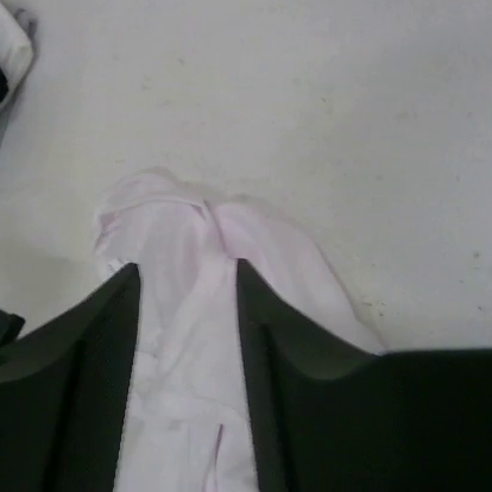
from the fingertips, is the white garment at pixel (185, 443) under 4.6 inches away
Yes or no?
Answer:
no
